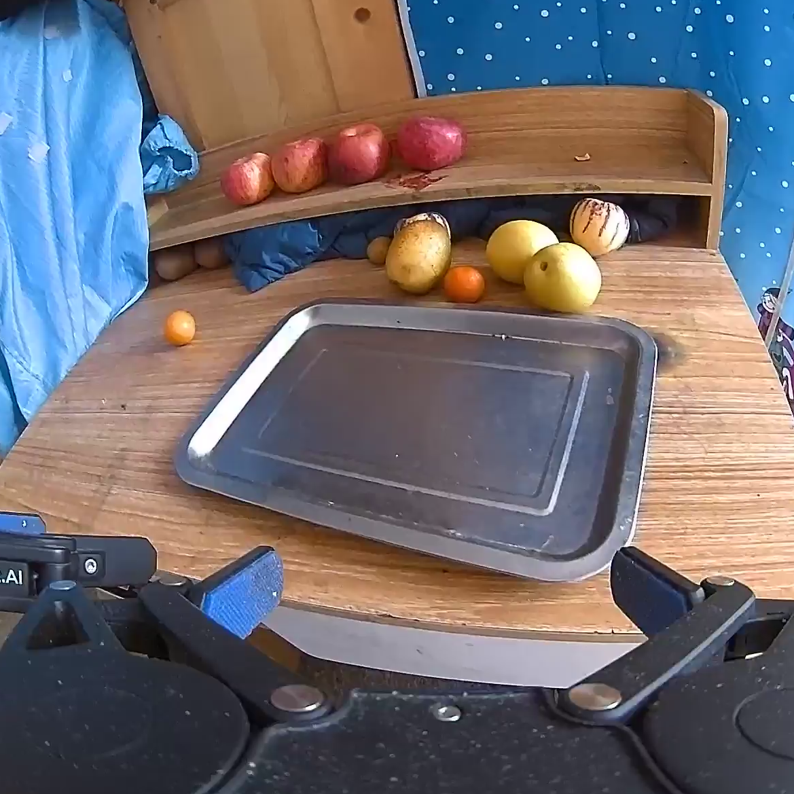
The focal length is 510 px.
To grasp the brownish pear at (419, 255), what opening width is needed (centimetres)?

5.1

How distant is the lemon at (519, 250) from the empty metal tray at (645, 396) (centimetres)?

16.5

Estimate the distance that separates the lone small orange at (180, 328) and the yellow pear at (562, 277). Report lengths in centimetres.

35.2

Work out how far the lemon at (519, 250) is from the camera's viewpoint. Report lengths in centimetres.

37.9

